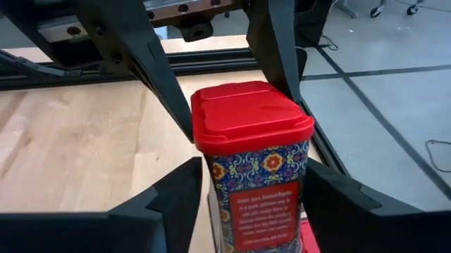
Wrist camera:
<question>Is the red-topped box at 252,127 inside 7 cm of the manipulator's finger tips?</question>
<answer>Yes</answer>
